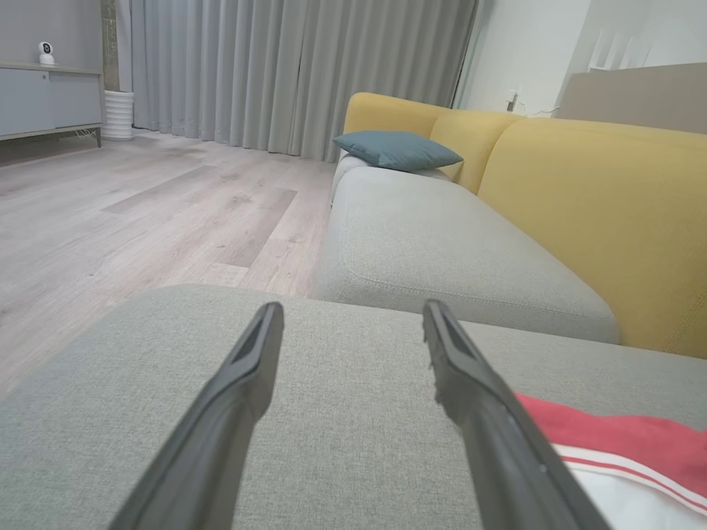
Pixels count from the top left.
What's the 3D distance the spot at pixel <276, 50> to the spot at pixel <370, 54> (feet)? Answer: 2.8 ft
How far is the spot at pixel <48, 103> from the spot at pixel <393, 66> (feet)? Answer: 8.8 ft
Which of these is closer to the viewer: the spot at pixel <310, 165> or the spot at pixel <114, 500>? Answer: The spot at pixel <114, 500>
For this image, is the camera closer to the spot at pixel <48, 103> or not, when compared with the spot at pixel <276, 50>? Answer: Yes
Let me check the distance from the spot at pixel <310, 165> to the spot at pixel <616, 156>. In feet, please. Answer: 9.0 ft
